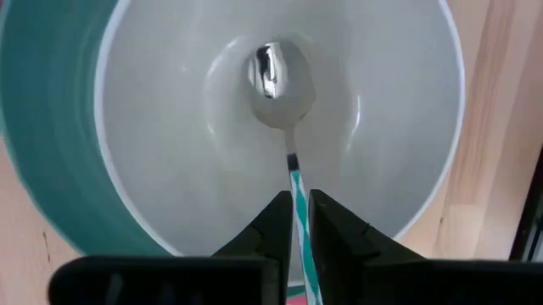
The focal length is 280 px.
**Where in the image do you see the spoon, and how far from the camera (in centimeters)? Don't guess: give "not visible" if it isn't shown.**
(273, 85), 16 cm

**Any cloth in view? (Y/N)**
N

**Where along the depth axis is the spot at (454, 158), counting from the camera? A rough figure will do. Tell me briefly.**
Roughly 23 cm from the viewpoint.

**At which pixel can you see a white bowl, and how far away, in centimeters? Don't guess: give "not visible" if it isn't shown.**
(170, 170), 12 cm

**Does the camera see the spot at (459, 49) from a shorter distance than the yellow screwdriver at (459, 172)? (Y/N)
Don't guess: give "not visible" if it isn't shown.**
not visible

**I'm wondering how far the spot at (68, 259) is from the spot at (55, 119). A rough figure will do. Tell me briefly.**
approx 10 cm

